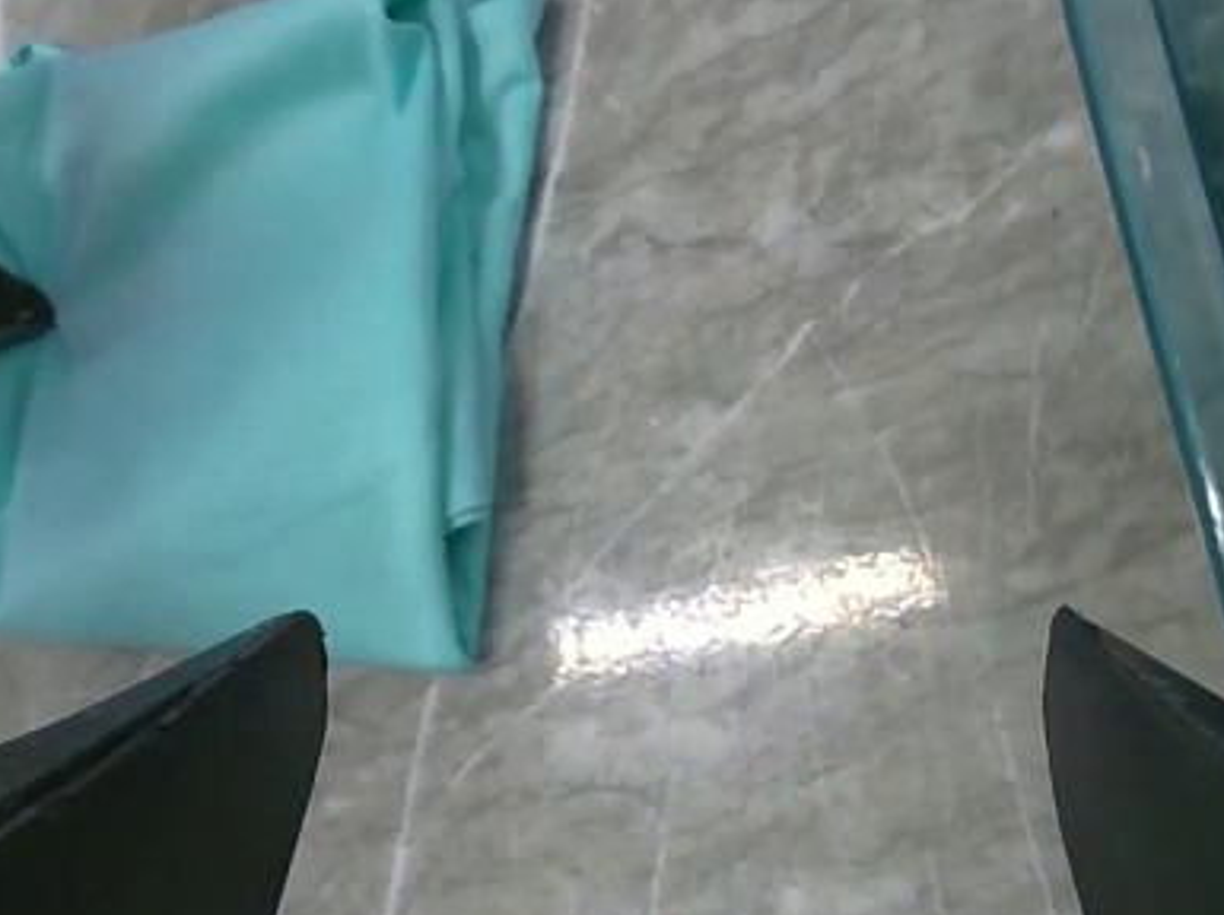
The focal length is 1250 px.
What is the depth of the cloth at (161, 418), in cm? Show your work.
Physical size ≈ 18.1 cm
Opposite edges: (139, 646), (201, 23)
Apparent size = √((201 - 139)² + (646 - 23)²) = 626 px
Depth = focal length × physical size / apparent size = 1250 × 18.1 / 626 = 36.1 cm
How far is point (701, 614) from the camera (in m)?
0.30
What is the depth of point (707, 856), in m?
0.29
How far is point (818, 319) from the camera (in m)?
0.30
